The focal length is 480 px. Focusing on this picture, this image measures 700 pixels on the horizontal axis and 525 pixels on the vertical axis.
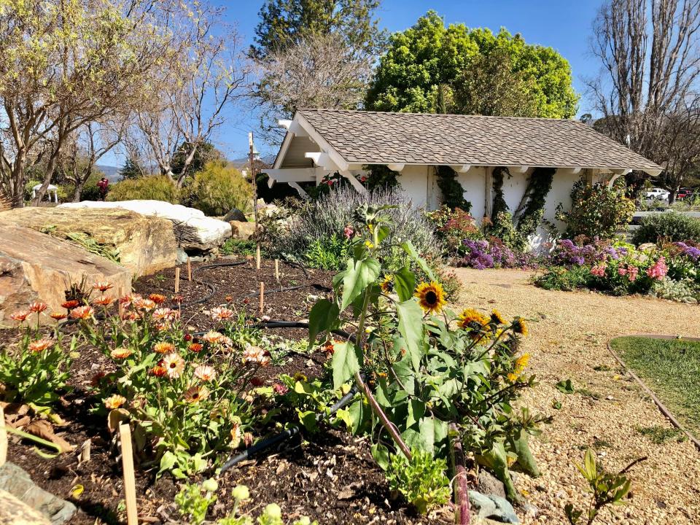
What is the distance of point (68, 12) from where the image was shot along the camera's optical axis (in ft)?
30.3

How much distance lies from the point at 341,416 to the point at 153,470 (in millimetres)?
913

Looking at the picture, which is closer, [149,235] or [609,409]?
[609,409]

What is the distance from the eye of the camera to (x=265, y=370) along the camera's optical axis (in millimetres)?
3209

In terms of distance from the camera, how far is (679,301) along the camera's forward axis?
800 cm

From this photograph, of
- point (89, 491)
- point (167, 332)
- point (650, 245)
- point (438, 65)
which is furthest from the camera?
point (438, 65)

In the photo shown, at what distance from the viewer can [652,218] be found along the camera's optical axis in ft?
44.3

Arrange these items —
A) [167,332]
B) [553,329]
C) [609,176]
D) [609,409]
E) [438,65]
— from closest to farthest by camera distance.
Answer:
[167,332] < [609,409] < [553,329] < [609,176] < [438,65]

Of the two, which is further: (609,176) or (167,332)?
(609,176)

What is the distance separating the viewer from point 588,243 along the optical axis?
12.8m

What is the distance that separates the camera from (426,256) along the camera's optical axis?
8.08 m

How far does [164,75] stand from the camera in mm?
11633

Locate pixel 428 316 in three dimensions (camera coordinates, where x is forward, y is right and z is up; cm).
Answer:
(261, 42, -29)

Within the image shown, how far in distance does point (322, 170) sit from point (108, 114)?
6200mm

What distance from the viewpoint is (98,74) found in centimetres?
959

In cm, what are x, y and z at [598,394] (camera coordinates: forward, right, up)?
(411, 211, -112)

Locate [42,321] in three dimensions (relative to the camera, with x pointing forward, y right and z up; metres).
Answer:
(3.59, -2.28, -0.44)

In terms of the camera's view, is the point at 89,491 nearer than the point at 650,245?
Yes

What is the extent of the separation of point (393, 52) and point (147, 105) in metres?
19.4

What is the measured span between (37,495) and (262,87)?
92.7 ft

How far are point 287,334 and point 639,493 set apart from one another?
269cm

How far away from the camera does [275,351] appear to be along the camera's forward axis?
143 inches

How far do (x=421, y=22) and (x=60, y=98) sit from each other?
24448mm
